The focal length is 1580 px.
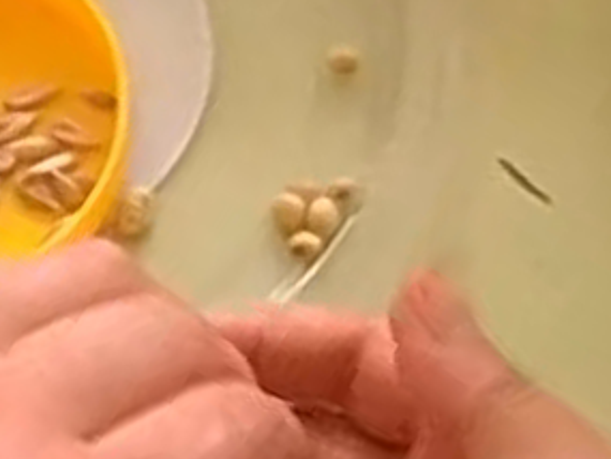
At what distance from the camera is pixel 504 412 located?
27.5 cm

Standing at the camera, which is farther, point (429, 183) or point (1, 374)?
point (429, 183)

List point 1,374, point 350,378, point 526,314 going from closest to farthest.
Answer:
point 1,374
point 350,378
point 526,314

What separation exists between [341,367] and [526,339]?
7.8cm

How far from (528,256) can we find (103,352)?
0.481 feet

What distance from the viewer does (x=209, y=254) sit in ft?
1.266

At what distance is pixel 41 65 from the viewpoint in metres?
0.395

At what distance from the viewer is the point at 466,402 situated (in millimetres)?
279

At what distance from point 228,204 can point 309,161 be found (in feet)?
0.076

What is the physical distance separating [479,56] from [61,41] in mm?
107

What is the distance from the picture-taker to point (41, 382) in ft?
0.862

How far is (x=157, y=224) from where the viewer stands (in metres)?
0.389

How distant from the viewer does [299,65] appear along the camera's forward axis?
1.328 ft

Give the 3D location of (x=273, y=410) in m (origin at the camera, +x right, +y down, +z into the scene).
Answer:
(-0.005, 0.030, 0.267)

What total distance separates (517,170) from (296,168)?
0.181 feet

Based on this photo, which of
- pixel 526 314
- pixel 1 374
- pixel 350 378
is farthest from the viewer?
pixel 526 314

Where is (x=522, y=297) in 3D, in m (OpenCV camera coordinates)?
(0.052, 0.016, 0.382)

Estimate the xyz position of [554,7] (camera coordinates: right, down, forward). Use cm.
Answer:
(6.5, -5.8, 41.3)

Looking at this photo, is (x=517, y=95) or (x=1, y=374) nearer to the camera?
(x=1, y=374)

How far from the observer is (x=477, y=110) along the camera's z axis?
398 millimetres

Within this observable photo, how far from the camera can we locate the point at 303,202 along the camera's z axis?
1.272 ft

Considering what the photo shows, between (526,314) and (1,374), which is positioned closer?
(1,374)

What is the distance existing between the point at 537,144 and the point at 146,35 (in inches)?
4.13
